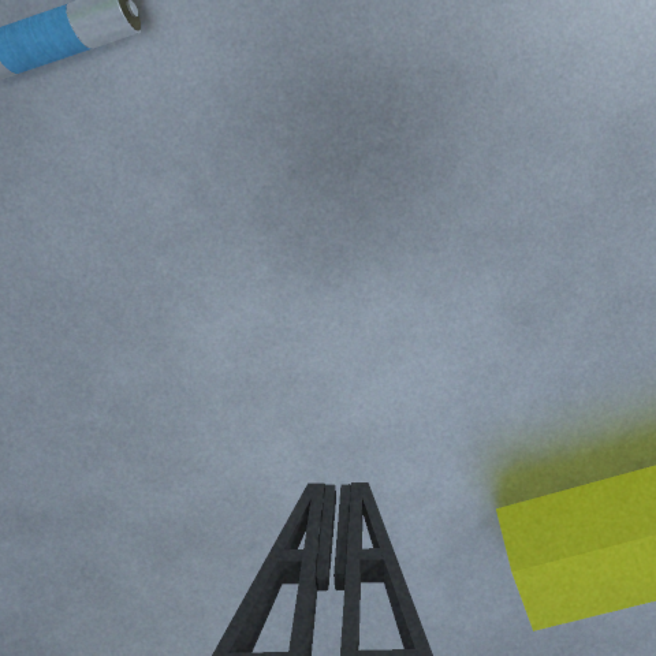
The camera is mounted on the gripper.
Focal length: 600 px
**Question:** Which way should I jog the tool to line it up with the block, left or right?
**Answer:** Relative to the gripper, the block is on the right.

**Question:** From the wrist cam's point of view, where is the surface at <366, 217> relative to the gripper's aim, horizontally and vertically?
**Answer:** The alignment correction needed for the surface at <366, 217> in the end effector's frame is 5 millimetres right and 28 millimetres up.

**Question:** Move the jaws to point at the battery: how far each way?
**Answer:** Relative to where the gripper currently aims, the battery lies 70 millimetres left and 78 millimetres up.

**Question:** To center the gripper's aim on the block, which vertical direction in the camera picture?
**Answer:** The gripper, to aim squarely at the block, must move in the image down.

**Question:** How far does the hand need to go straight ahead to be even with the block?
**Answer:** Looking down the gripper's axis, the fingertips are behind the block by 50 millimetres.

**Question:** Relative to the gripper, how far over to the left or right is the surface at <131, 414>?
**Answer:** Relative to the jaws, the side-to-side position of the surface at <131, 414> is 80 millimetres left.

**Question:** Sideways, where's the surface at <28, 366> compared to the fingertips?
**Answer:** The horizontal offset in the image from the tool tip to the surface at <28, 366> is 110 millimetres left.

**Question:** Let me know the depth of the battery.
**Answer:** Along the camera's viewing axis, the battery is 144 millimetres out.

